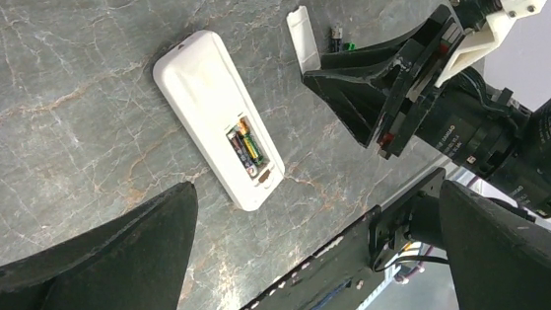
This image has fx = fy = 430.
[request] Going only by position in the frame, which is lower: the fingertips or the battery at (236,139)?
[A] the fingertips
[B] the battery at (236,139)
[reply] A
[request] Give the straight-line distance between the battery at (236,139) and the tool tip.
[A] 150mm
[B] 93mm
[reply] A
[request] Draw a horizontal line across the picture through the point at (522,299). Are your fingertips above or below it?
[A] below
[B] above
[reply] B
